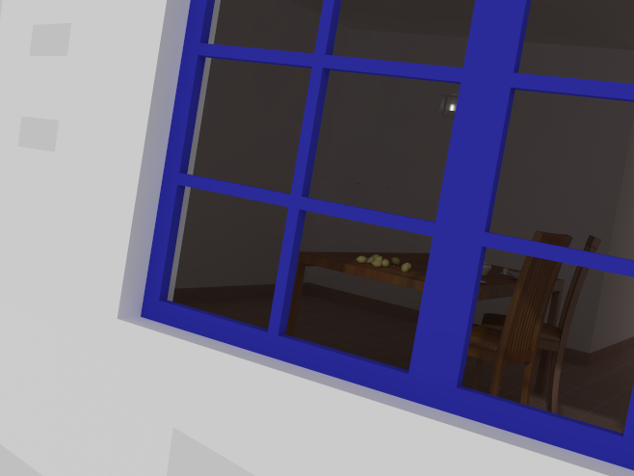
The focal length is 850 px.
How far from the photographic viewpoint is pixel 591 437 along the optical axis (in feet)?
5.43

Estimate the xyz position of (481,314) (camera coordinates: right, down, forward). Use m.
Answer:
(1.39, 0.65, 7.16)

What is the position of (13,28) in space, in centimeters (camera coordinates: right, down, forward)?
(-86, -59, 246)

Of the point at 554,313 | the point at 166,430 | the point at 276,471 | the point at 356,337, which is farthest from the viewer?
the point at 356,337

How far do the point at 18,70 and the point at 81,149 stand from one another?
345mm

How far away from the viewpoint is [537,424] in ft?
5.62

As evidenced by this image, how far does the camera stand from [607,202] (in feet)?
21.7

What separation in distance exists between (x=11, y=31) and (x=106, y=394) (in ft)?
3.50

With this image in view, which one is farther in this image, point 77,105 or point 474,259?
point 77,105

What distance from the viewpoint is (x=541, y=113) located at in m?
6.92

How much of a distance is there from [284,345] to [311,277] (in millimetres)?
6031

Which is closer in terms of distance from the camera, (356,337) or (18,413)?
(18,413)

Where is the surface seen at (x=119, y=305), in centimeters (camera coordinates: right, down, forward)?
(-50, 17, 222)

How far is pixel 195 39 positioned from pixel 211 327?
0.73 m

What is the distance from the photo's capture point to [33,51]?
2410 millimetres

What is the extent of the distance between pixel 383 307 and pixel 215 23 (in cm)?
553

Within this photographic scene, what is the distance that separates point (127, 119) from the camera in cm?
221

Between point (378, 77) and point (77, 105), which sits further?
point (378, 77)

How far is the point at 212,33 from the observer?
231 centimetres

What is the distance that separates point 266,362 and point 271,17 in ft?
17.4

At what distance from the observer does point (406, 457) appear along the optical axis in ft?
5.82

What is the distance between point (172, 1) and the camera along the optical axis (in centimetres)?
217

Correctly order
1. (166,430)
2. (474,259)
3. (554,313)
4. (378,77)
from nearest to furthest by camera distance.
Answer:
(474,259) → (166,430) → (554,313) → (378,77)
